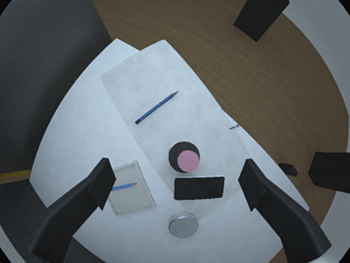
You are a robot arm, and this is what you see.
What's the range from the camera to the phone near (198,188)?
I'd say 0.327 meters.
depth from camera for pixel (197,246)
Looks like 0.317 meters.
How far away from the viewer does the pen near (155,108) sit?
Looks like 0.338 meters.
If I drew a straight line from the phone near (198,188) to the tray near (132,194), how long would it be?
Estimated: 0.185 meters.
Please determine whether the bottle near (185,158) is closer to the camera than the can near (183,224).
yep
The can near (183,224) from the bottle near (185,158), distance?
It's about 0.243 meters.
Which has the larger distance to the camera, pixel (67,86) or the tray near (132,194)?
Pixel (67,86).
Which of pixel (254,102) and the pencil near (123,186) is the camera farther from?
Pixel (254,102) is further away.
